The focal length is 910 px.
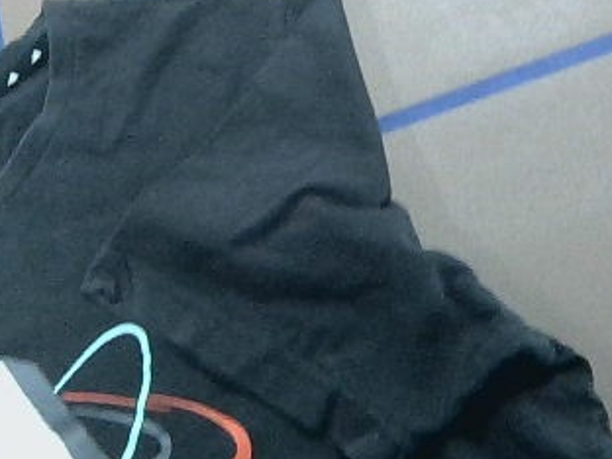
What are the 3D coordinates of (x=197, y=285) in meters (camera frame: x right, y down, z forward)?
(-0.055, 0.028, 0.455)

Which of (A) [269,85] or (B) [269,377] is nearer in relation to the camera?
(B) [269,377]

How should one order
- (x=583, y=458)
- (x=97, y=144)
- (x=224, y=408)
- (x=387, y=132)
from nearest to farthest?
(x=583, y=458) < (x=224, y=408) < (x=387, y=132) < (x=97, y=144)

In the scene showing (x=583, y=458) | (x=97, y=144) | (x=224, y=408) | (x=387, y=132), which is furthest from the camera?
(x=97, y=144)

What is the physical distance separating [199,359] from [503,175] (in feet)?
0.568

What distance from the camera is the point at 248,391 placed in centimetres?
43.2

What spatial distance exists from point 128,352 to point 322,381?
100 millimetres

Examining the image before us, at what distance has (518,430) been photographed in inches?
15.61

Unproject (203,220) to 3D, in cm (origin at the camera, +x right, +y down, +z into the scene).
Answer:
(-5.3, -0.5, 46.6)

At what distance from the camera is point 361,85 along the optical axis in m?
0.470

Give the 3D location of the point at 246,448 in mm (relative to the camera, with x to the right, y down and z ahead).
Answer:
(-28, 102, 423)

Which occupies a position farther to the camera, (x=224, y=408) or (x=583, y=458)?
(x=224, y=408)

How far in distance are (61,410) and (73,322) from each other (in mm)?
45

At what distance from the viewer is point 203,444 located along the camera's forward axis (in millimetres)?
428

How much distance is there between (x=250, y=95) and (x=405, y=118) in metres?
0.084

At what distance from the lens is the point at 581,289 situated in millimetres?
417

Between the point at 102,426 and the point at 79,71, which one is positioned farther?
the point at 79,71

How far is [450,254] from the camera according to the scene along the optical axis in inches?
17.19

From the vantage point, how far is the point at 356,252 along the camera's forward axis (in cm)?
44.0

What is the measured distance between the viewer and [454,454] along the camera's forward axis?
1.316 feet

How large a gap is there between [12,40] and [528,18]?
29.6 centimetres

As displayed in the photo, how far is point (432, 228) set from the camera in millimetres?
444
